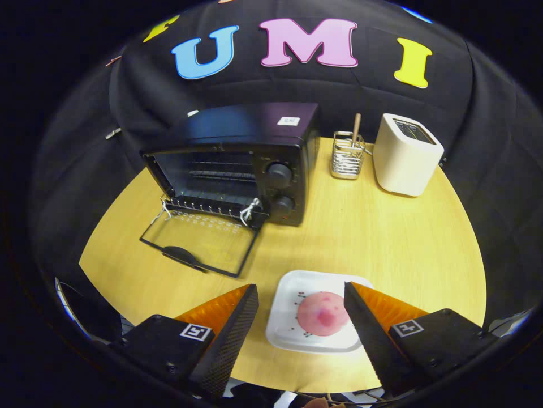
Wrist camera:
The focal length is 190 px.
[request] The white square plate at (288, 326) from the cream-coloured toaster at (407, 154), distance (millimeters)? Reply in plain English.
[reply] In the real scene, the white square plate at (288, 326) and the cream-coloured toaster at (407, 154) are separated by 414 mm, point to point.
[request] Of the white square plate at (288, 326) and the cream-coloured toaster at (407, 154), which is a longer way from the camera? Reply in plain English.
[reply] When the white square plate at (288, 326) and the cream-coloured toaster at (407, 154) are compared by camera distance, the farther is the cream-coloured toaster.
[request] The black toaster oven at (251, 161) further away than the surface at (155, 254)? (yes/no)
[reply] no
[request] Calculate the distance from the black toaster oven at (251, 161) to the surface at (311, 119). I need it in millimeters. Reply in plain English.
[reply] As the crow flies, the black toaster oven at (251, 161) to the surface at (311, 119) is 140 mm.
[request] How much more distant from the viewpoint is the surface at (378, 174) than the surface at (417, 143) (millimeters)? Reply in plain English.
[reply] Relative to the surface at (417, 143), the surface at (378, 174) is further back by 130 mm.
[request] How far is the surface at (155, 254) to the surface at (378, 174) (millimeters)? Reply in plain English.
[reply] The surface at (378, 174) lies at a distance from the surface at (155, 254) of about 581 mm.
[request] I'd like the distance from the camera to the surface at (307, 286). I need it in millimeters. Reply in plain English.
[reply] The surface at (307, 286) appears at a camera distance of 264 mm.
